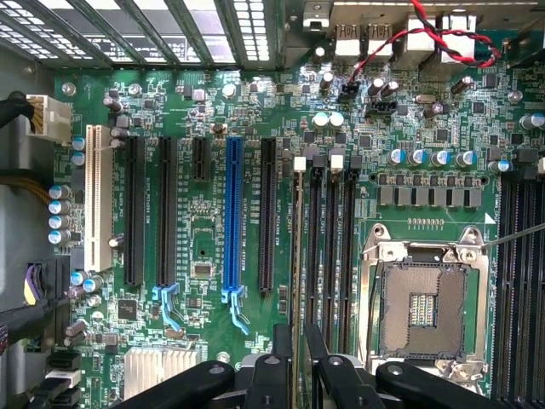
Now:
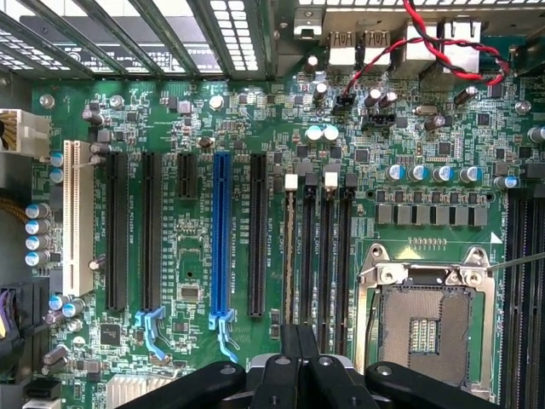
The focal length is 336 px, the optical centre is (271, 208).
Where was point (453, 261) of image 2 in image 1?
[450, 240]
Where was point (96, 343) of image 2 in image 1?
[114, 318]
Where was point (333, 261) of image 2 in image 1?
[338, 239]
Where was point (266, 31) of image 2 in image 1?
[280, 22]
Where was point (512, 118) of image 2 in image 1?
[505, 107]
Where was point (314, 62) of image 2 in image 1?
[321, 53]
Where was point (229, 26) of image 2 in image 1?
[246, 17]
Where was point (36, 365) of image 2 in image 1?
[58, 337]
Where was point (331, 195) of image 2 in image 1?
[337, 177]
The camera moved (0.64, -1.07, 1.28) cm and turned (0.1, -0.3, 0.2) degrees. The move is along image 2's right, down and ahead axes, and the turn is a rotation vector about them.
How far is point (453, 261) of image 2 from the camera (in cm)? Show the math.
Match in image 1: (450, 240)
Lens distortion: small
Without the rotation = (450, 240) rotated by (-0.1, 0.3, -0.2) degrees = (452, 240)
Shift in y = 240 - 261 = -21 px
Pixels from centre = 240 - 208 = 32 px
Depth = (focal length * move down - pixels from centre * move ahead) / shift = (336 * (-1.07) - 32 * 1.28) / (-21) = (-359.52 - 40.96) / (-21) = -400.48 / (-21) = 19.1 cm
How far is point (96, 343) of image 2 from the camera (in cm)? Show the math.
Match in image 1: (114, 318)
Lens distortion: small
Without the rotation = (114, 318) rotated by (-0.1, 0.3, -0.2) degrees = (116, 319)
Shift in y = 319 - 343 = -24 px
Pixels from centre = 319 - 208 = 111 px
Depth = (focal length * move down - pixels from centre * move ahead) / shift = (336 * (-1.07) - 111 * 1.28) / (-24) = (-359.52 - 142.08) / (-24) = -501.6 / (-24) = 20.9 cm
